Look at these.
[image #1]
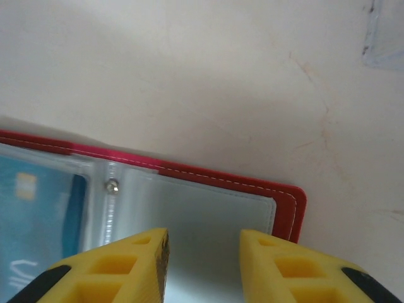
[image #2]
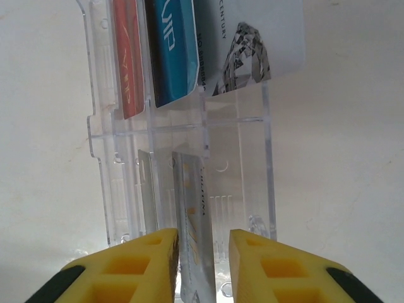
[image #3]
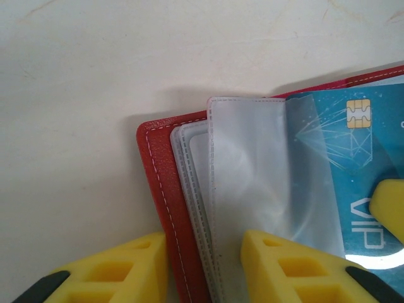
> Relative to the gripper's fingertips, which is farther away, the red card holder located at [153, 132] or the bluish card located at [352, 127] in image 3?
bluish card
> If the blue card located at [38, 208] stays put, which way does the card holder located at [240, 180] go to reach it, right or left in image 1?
left
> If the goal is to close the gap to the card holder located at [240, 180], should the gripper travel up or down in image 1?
up
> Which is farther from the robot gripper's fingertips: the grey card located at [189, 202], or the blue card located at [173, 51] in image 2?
blue card
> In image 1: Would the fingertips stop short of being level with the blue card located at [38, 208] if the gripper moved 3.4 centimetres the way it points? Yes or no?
No.
